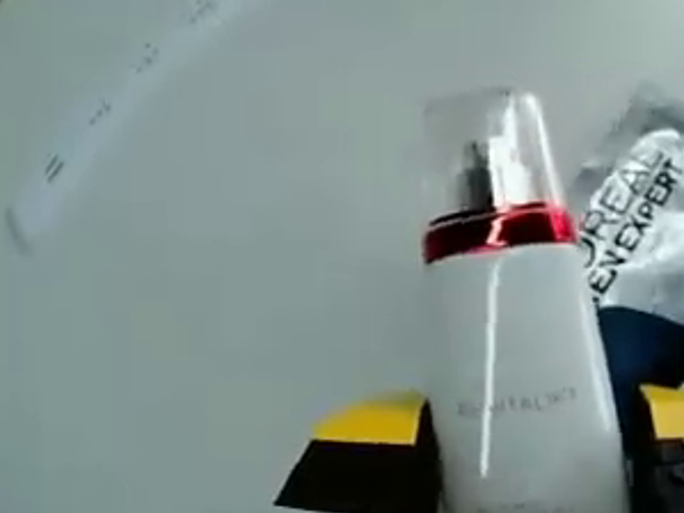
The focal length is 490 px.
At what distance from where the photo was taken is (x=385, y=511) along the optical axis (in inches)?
2.97

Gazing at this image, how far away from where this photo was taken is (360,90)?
0.19 meters

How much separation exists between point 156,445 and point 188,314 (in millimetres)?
49

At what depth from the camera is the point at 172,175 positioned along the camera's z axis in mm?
203

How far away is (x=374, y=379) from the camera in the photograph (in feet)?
0.46

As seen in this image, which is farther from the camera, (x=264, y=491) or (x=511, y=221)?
(x=264, y=491)

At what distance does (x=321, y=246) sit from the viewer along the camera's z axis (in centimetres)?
16.3

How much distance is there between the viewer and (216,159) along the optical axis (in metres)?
0.20

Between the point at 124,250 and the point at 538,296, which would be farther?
the point at 124,250

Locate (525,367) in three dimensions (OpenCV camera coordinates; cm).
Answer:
(3.5, 2.3, 9.0)

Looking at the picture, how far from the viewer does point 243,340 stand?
0.522 feet

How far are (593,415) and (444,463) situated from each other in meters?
0.03

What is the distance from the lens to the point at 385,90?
184 millimetres

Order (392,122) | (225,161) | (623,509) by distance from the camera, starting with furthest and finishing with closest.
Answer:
(225,161) > (392,122) > (623,509)

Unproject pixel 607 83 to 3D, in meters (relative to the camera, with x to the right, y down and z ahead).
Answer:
(0.097, -0.065, 0.153)

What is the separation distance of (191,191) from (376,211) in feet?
0.27

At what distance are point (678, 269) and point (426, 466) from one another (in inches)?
3.62

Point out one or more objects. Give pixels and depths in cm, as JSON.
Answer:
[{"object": "white bottle", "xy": [504, 360], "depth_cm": 9.2}]
